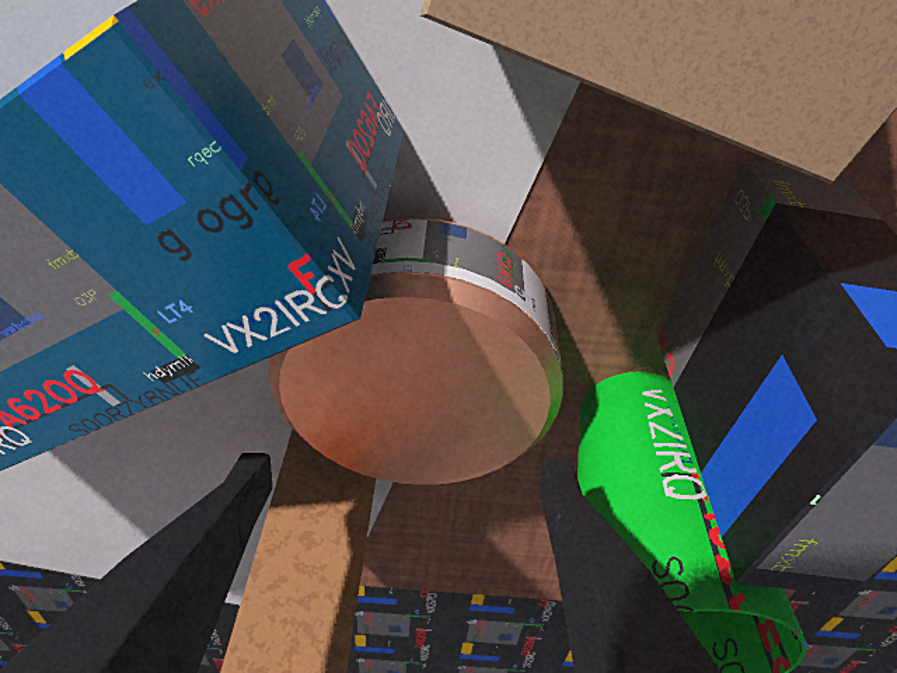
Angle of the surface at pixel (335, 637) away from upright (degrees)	0 deg
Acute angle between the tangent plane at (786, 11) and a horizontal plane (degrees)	0 deg
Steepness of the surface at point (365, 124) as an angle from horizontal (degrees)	90 deg
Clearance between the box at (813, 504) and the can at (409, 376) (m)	0.034 m
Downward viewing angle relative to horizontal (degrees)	49 deg
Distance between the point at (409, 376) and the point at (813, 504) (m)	0.098 m
